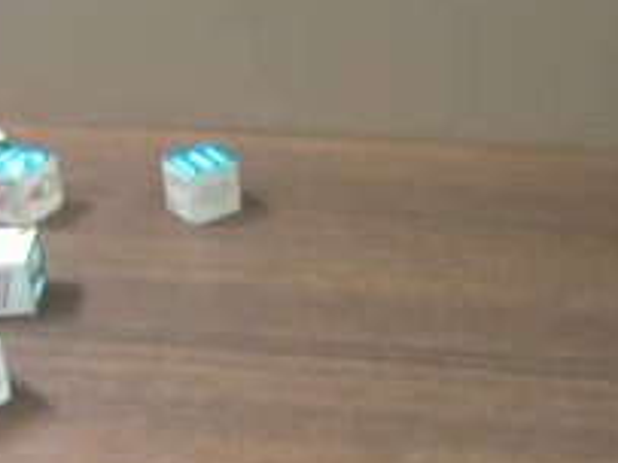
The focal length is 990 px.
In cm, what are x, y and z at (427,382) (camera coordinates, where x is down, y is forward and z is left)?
(6.3, 41.9, -5.1)

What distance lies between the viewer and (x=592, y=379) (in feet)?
1.352

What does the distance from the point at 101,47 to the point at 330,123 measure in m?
0.152

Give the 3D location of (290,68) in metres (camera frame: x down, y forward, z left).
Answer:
(-0.104, 0.636, 0.009)

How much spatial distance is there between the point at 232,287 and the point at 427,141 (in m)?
0.205

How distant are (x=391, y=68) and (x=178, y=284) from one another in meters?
0.213

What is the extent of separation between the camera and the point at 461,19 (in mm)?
599

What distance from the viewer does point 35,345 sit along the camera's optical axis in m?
0.458

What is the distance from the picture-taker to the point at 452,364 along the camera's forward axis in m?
0.429

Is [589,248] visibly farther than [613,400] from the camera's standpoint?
Yes

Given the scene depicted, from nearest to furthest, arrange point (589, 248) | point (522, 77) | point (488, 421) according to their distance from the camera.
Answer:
1. point (488, 421)
2. point (589, 248)
3. point (522, 77)

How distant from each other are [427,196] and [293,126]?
0.126 meters

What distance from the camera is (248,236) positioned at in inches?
21.13

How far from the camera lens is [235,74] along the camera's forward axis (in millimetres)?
644

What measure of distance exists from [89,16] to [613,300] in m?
0.373

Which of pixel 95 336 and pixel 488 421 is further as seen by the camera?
pixel 95 336

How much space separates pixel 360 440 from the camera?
38.9 centimetres

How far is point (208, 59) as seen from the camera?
64.2cm

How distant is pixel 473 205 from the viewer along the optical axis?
1.835ft

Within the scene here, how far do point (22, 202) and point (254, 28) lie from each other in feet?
0.585

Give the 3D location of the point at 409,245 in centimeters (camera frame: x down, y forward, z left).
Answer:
(0.7, 52.0, -5.4)

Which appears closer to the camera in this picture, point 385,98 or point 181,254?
point 181,254

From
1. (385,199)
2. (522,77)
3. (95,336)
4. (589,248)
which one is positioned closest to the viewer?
(95,336)
